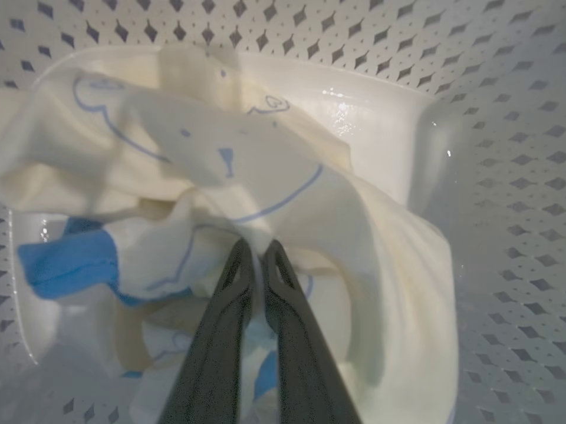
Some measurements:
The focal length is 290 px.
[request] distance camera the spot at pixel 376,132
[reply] 16.5 centimetres
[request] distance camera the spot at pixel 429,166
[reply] 16.6 centimetres
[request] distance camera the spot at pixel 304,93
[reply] 15.0 centimetres
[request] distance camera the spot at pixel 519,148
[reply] 13.1 centimetres
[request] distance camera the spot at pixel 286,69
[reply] 14.1 centimetres
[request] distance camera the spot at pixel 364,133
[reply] 16.4 centimetres
